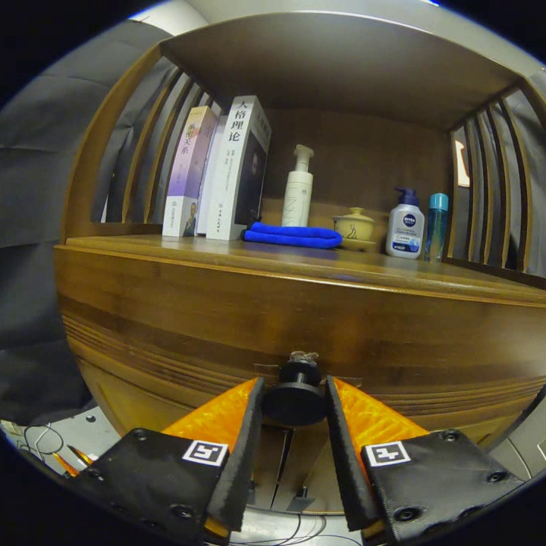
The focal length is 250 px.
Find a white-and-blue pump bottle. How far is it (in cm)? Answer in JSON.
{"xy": [405, 225], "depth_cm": 38.1}
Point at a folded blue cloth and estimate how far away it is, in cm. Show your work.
Location: (292, 236)
Edge pixels: (245, 231), (342, 240)
Size in pixels = sqrt((342 - 245)**2 + (240 - 231)**2) = 97 px
Real size ~ 13.3 cm
Depth = focal length * real size / size in pixels = 250 * 13.3 / 97 = 34.3 cm
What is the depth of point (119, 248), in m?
0.16
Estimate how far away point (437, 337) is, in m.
0.14
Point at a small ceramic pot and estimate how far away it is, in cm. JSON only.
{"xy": [354, 227], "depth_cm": 38.4}
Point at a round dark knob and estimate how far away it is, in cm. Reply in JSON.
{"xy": [295, 396], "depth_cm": 11.9}
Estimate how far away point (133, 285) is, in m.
0.15
